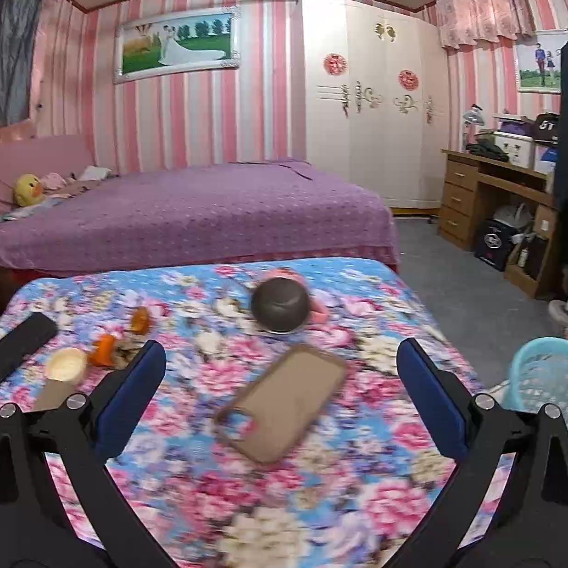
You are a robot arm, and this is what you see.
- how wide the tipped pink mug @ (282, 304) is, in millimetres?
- roughly 77 mm
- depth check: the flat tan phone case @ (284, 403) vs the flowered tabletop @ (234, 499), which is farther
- the flat tan phone case
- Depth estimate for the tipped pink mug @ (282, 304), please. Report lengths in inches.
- roughly 14.4 in
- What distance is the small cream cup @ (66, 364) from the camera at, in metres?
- roughly 0.266 m
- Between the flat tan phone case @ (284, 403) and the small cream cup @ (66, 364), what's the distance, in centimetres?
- roughly 27.3 cm
